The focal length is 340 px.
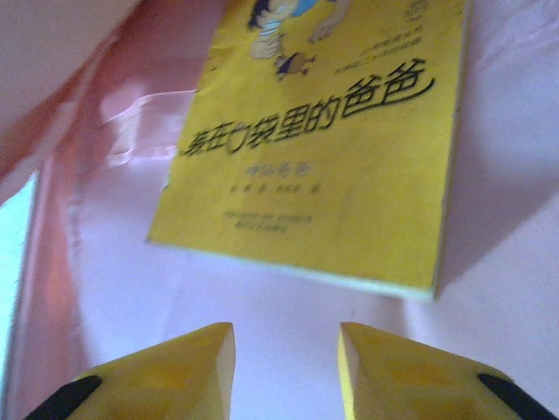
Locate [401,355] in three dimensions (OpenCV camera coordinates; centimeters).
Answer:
(2.5, 3.0, 7.1)

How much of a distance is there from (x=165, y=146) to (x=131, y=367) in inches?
6.18

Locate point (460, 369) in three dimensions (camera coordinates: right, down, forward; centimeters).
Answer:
(3.4, 3.0, 6.5)

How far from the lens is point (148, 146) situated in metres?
0.210

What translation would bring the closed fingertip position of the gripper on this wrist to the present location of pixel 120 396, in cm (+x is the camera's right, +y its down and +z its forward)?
(-2.9, -0.3, -3.4)

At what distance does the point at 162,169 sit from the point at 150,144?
0.020 m

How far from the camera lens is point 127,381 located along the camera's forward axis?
64mm

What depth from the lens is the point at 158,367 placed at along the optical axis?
71mm

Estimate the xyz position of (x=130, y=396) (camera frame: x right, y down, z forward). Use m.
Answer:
(-0.026, 0.032, 0.058)

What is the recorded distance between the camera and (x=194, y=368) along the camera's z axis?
0.067 metres

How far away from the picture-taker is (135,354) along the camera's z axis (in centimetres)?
7.2

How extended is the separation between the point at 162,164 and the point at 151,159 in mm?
12

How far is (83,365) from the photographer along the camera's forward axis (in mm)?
195

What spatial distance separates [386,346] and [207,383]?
39mm

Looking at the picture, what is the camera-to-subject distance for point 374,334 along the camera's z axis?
8.2 cm

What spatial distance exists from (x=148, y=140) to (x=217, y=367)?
0.560 ft

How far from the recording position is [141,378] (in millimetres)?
68

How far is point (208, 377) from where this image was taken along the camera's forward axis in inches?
2.62

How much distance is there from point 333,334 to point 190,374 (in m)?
0.074
